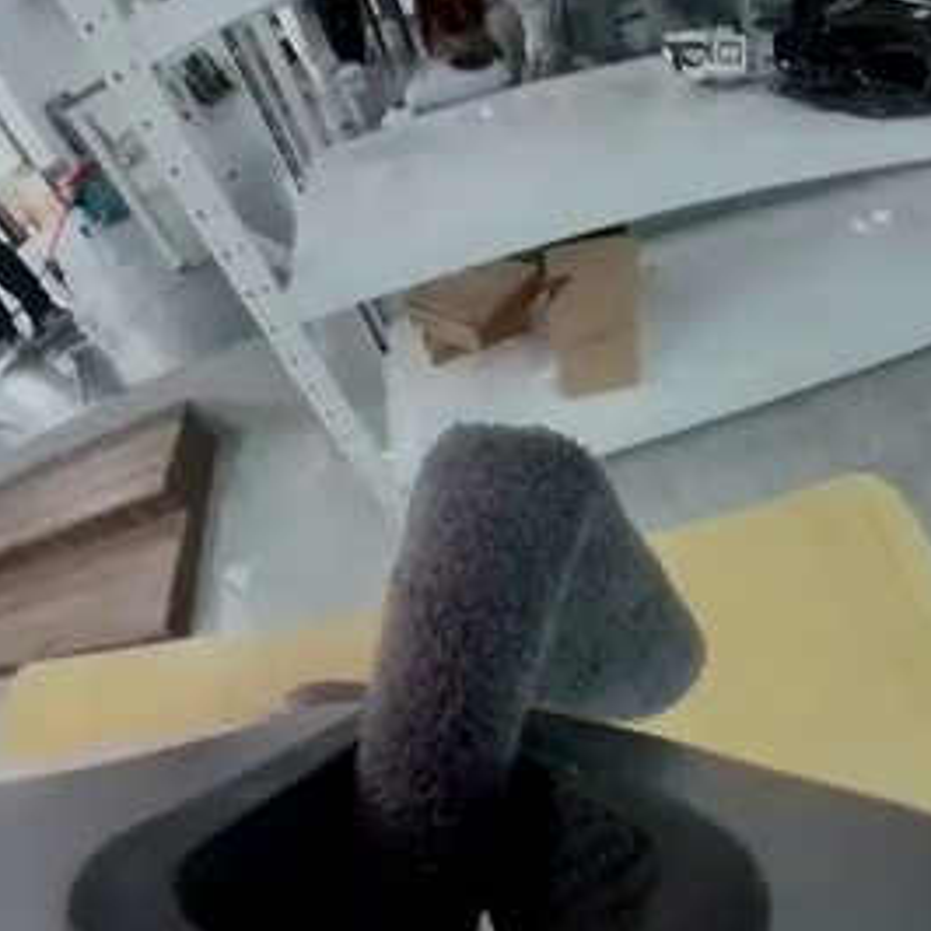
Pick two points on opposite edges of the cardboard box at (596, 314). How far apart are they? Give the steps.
True span ~ 15.9 cm
Opposite edges: (547, 318), (638, 312)
Span in pixels = sqrt((638 - 547)**2 + (318 - 312)**2) = 91 px
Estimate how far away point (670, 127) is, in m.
0.720
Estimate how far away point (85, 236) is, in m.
2.944
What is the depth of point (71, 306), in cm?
217.9
